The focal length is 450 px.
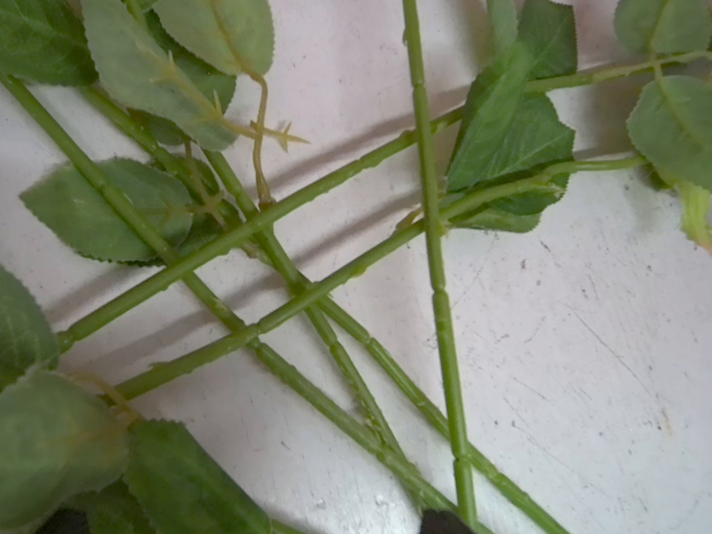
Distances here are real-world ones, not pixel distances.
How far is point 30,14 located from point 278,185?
0.09 metres

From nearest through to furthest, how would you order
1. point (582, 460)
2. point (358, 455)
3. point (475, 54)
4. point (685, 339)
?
1. point (358, 455)
2. point (582, 460)
3. point (475, 54)
4. point (685, 339)

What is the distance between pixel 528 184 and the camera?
190 mm

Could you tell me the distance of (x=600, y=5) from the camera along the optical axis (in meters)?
0.27

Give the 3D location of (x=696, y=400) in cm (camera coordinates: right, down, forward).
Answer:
(14.1, 5.5, 23.4)

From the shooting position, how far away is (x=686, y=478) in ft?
0.73

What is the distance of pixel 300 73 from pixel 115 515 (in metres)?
0.15

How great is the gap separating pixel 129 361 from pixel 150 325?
0.01 m

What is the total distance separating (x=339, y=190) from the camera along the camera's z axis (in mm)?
173

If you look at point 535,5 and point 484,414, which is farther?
point 535,5

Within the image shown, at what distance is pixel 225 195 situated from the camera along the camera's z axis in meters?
0.15

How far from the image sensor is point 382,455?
150mm

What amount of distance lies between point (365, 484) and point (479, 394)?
0.183ft

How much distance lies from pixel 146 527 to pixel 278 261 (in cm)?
8.2

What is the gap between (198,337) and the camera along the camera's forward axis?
13.7 centimetres

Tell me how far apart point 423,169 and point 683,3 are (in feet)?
0.46

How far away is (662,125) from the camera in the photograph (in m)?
0.22

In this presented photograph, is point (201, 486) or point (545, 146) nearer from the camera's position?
point (201, 486)

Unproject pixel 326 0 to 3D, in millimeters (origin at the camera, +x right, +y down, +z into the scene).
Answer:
(-14, -100, 188)

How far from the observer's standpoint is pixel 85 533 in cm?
8.4

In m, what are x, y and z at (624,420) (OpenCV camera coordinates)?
(0.104, 0.059, 0.213)

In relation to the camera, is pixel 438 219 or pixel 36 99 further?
pixel 438 219

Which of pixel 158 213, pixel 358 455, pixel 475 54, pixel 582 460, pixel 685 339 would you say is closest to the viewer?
pixel 158 213
